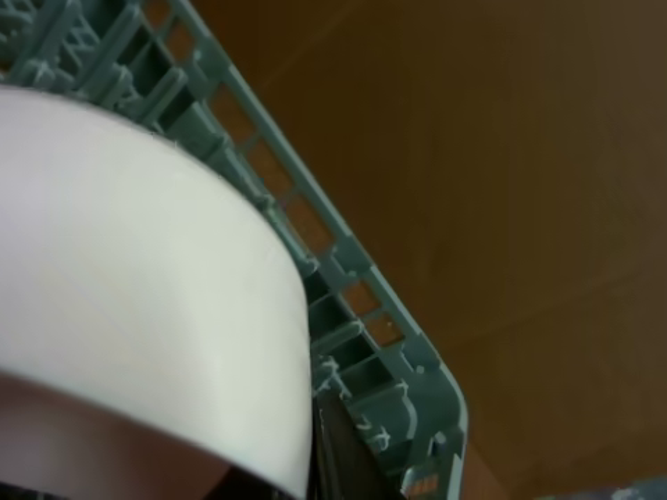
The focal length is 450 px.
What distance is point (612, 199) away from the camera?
0.441 metres

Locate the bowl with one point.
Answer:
(72, 264)

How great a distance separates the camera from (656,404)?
0.473 m

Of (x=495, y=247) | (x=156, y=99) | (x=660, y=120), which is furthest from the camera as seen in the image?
(x=495, y=247)

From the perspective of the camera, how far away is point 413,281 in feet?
1.750

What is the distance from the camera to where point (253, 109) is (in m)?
0.352

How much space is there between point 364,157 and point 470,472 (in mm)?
364

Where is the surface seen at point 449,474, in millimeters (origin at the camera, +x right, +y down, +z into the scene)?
(74, 144, 294)

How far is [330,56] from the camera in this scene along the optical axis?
494 mm

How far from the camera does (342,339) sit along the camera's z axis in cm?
37.3

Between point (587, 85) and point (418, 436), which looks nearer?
point (418, 436)

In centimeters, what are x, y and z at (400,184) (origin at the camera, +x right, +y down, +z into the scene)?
(7.4, -7.4, 50.8)

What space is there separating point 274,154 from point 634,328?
39.1 cm

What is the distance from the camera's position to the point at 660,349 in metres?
0.459

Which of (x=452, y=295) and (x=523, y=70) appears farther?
(x=452, y=295)

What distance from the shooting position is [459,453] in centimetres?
31.4

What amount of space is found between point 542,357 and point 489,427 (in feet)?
0.363

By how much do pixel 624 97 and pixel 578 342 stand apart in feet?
0.795
